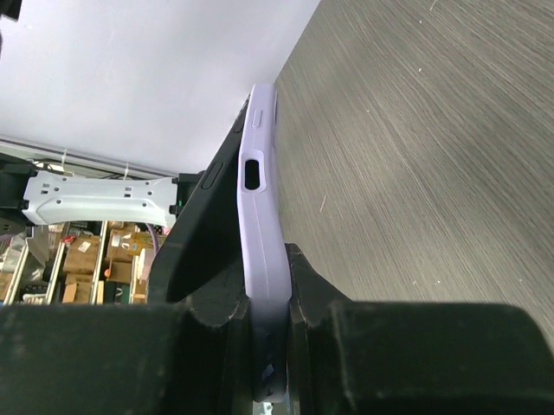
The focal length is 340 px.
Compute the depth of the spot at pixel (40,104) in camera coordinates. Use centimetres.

66.5 cm

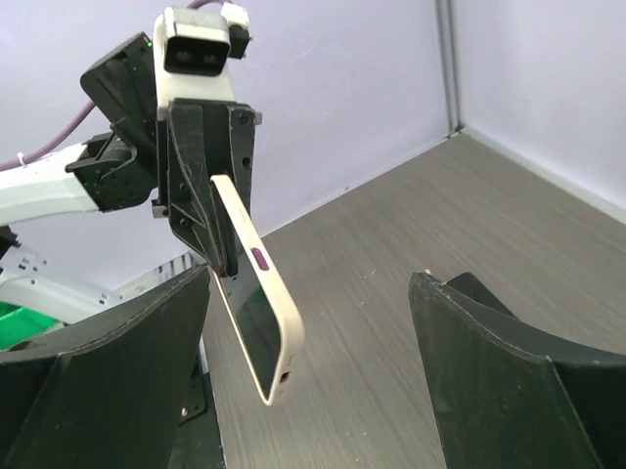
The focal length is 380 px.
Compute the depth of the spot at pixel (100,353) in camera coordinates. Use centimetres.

7.6 cm

